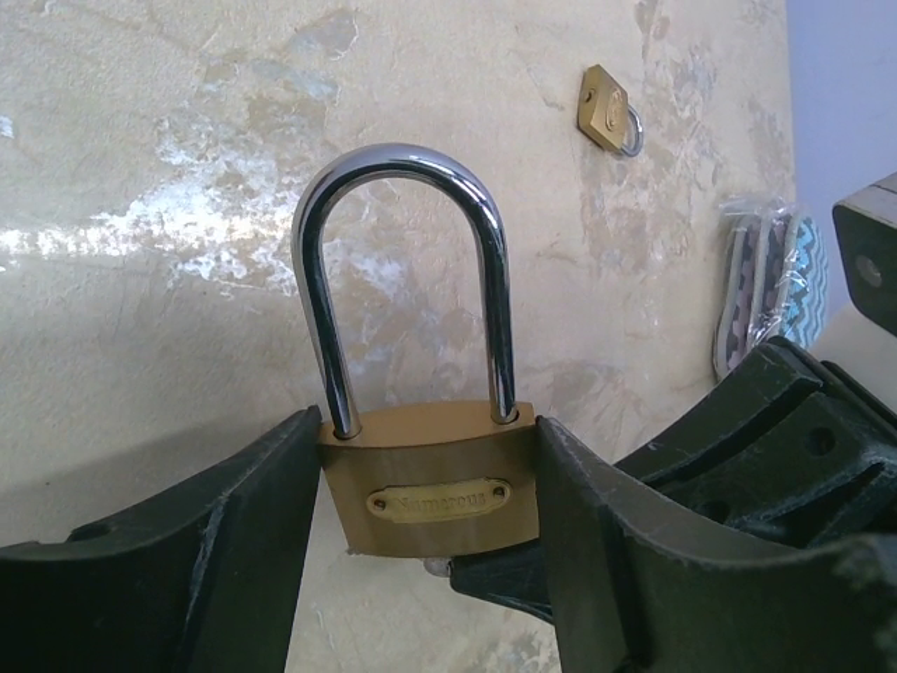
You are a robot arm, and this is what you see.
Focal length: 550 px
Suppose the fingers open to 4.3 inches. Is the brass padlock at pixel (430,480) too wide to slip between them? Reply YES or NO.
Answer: NO
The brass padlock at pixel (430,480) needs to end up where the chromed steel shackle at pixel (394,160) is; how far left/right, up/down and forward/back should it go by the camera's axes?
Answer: 0.2 inches left; 2.7 inches up; 1.2 inches back
